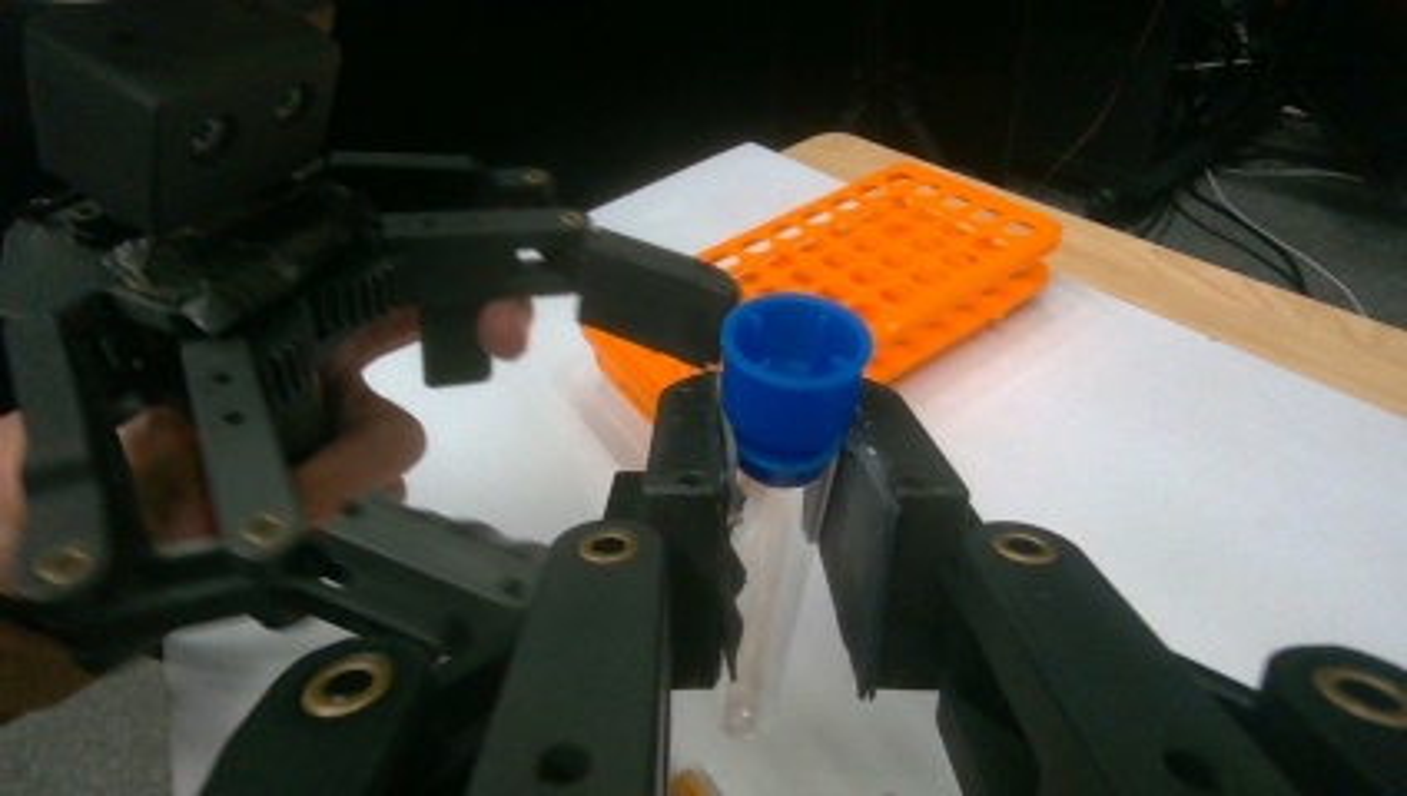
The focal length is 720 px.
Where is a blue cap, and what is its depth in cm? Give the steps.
Location: (798, 346)
Endpoints: (788, 486), (800, 298)
Apparent span = √((800 − 788)² + (486 − 298)²) = 188 px
Real span ≈ 2.3 cm
Distance from the camera = focal length × real span ÷ apparent span = 720 × 2.3 ÷ 188 = 8.8 cm
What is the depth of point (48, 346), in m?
0.115
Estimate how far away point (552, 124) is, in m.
1.041
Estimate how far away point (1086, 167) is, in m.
1.438
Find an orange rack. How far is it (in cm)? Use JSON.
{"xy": [917, 247], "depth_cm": 39.2}
